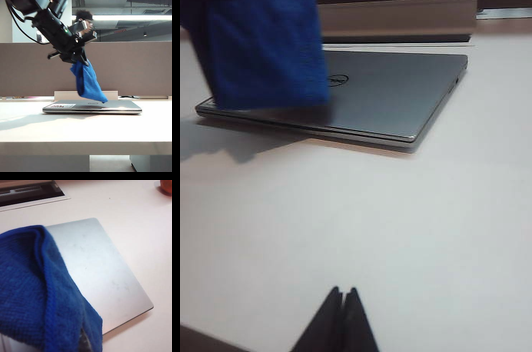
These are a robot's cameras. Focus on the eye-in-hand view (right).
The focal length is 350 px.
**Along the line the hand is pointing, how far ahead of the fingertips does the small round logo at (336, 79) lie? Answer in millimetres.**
425 mm ahead.

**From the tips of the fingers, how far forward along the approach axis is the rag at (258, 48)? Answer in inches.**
Roughly 11.5 in ahead of the tips.

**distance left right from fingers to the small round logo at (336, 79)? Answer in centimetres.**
It comes to 5.9 cm to the left.

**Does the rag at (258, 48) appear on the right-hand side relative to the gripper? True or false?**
false

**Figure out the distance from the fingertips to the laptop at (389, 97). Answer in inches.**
It measures 13.9 in.

